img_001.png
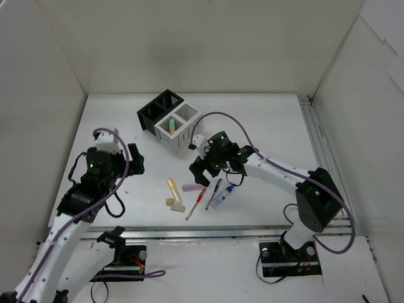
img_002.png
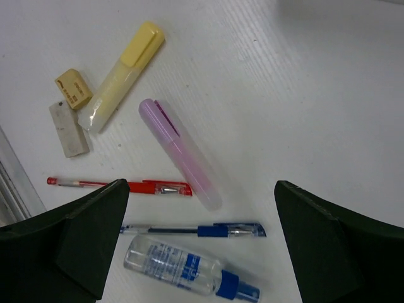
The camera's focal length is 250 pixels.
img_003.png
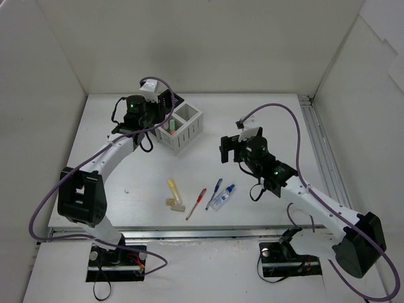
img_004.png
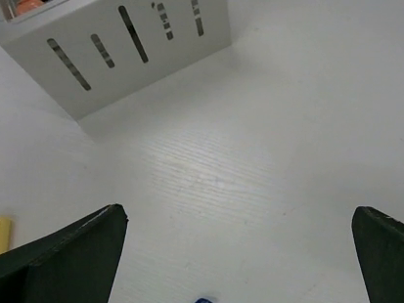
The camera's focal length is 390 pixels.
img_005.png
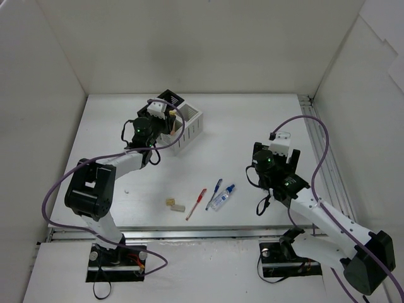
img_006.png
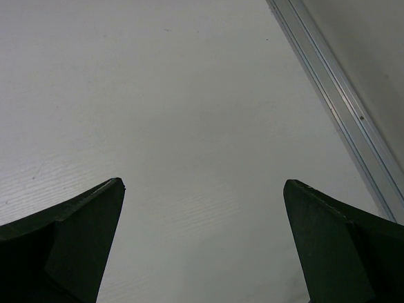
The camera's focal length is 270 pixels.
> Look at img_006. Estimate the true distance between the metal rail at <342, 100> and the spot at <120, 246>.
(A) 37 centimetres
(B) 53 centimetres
A
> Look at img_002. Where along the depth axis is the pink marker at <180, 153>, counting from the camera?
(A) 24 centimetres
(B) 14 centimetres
A
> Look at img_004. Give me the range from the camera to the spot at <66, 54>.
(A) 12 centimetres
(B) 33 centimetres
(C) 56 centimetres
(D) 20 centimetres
B
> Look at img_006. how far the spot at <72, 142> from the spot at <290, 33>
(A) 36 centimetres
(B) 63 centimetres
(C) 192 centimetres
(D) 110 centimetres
A
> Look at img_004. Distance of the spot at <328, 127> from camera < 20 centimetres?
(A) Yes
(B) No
B
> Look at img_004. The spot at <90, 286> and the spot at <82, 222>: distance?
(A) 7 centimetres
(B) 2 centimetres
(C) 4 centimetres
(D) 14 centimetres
B
